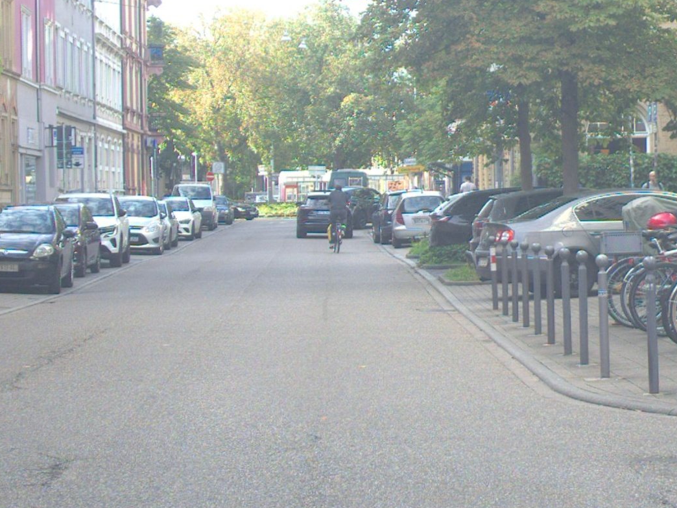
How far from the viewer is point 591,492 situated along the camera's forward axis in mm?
10761

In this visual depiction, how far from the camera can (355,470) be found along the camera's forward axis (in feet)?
38.9

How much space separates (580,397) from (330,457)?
4.00 meters

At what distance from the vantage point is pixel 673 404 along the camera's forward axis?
589 inches

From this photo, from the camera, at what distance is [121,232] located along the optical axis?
4835cm

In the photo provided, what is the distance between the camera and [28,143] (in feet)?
216

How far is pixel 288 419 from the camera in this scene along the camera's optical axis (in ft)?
48.3

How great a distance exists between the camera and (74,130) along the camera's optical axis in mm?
73697

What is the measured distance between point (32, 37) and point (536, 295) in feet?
143

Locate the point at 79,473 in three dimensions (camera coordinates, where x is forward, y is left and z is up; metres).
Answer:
(12.05, 1.39, -1.18)

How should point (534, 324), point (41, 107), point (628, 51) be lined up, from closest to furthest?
1. point (534, 324)
2. point (628, 51)
3. point (41, 107)

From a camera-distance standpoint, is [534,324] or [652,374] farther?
[534,324]

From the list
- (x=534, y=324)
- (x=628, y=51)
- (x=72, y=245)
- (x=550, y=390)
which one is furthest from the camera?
(x=72, y=245)

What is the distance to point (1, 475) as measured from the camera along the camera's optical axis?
1207 centimetres

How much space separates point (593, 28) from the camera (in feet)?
116

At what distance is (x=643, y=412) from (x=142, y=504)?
16.7ft

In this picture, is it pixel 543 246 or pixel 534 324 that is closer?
pixel 534 324

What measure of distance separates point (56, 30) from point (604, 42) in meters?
40.1

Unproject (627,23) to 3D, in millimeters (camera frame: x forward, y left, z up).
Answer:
(35021, -4574, 3620)

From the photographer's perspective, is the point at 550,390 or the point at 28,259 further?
the point at 28,259

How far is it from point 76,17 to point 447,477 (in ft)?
224

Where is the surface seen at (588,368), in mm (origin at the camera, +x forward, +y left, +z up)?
(18314, -2065, -941)

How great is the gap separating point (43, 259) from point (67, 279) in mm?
600
